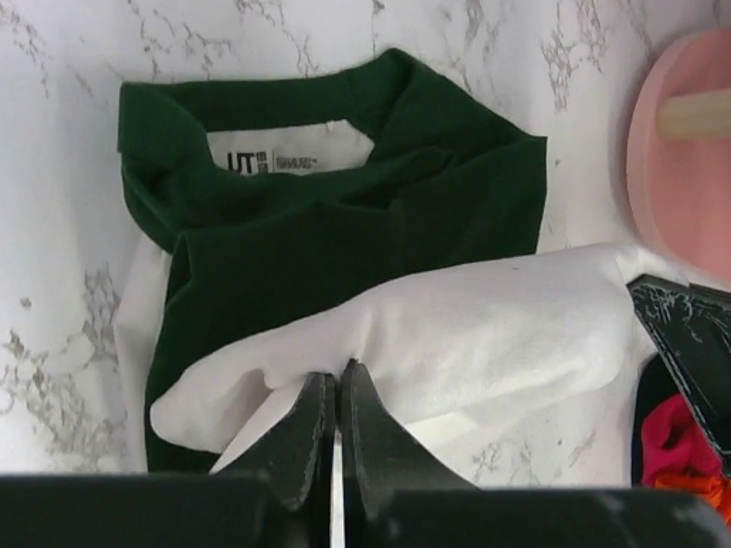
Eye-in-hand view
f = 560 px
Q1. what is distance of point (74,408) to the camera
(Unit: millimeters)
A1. approximately 252 mm

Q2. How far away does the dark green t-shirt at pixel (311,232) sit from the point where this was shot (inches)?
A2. approximately 10.7 in

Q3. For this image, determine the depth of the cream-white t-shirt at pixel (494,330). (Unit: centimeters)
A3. approximately 17.8 cm

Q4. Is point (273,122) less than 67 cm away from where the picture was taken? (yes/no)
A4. yes

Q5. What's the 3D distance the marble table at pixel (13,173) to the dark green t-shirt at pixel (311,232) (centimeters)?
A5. approximately 13.1 cm

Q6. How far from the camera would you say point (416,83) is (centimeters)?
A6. approximately 31.7 cm

